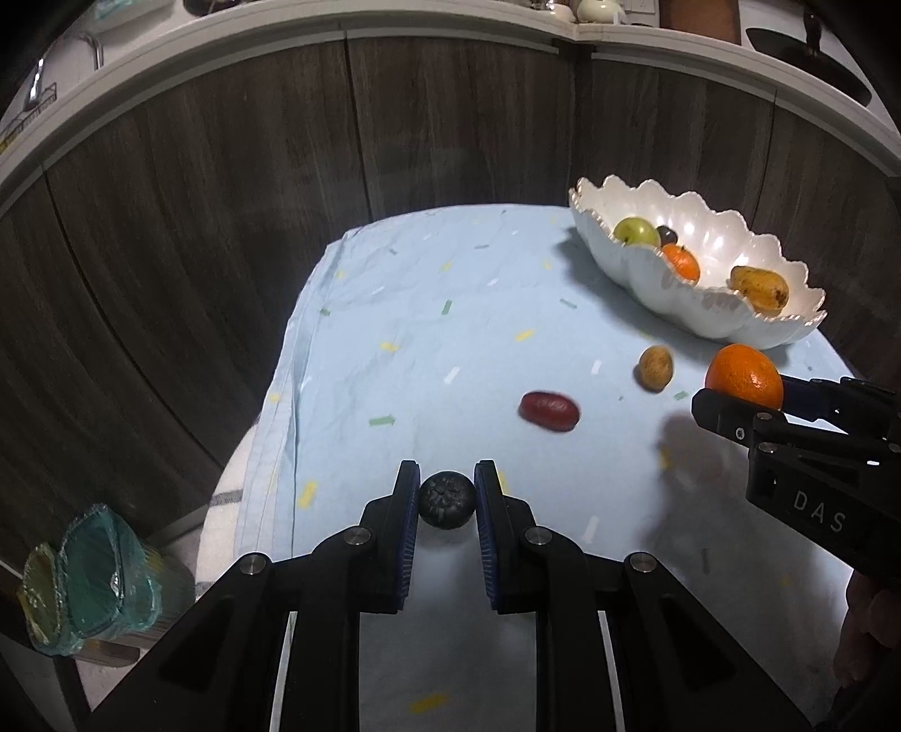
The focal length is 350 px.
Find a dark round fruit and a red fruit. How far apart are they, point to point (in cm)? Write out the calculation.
Dark round fruit: at (447, 498), depth ≈ 10.5 cm
Red fruit: at (549, 412), depth ≈ 17.7 cm
Difference across the image ≈ 5.8 cm
Depth difference = 17.7 - 10.5 = 7.2 cm
Distance = √(difference across the image² + depth difference²) = √(5.8² + 7.2²) = 9.2 cm
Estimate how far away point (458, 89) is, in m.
0.37
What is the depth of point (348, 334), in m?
0.24
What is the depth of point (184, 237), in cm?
29.8
